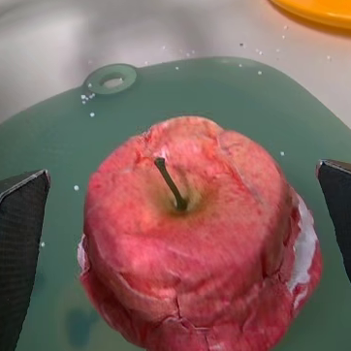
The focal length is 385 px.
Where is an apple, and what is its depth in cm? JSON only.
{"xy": [195, 234], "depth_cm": 9.3}
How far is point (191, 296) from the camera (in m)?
0.089
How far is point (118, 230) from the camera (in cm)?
9.9
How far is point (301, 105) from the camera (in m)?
0.220
